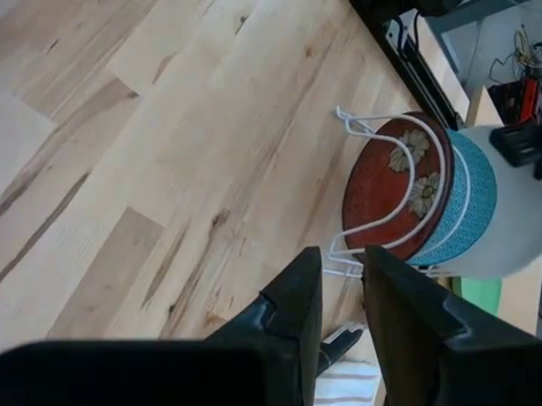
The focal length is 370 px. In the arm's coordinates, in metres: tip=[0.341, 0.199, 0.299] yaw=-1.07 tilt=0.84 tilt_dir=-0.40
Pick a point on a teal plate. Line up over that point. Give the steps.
Teal plate: pixel (471, 188)
Where the gripper would land: (91, 255)
Offset right in the image ≈ 0.412 m
Offset up in the image ≈ 0.090 m
Image right, in the arm's axes = (cos(yaw), sin(yaw)) = (cos(-1.07), sin(-1.07)) = (0.480, -0.877)
Image up, in the arm's axes = (-sin(yaw), cos(yaw)) = (0.877, 0.480)
Move = offset right × image right + offset up × image up = 0.412 × (0.480, -0.877) + 0.090 × (0.877, 0.480) = (0.277, -0.318) m
Goal = tip + move = (0.341, 0.199) + (0.277, -0.318) = (0.618, -0.119) m
Length of the move = √(0.277² + (-0.318)²) = 0.422 m
Lined up to begin with (within 0.02 m)? 0.422 ≥ 0.02, so no
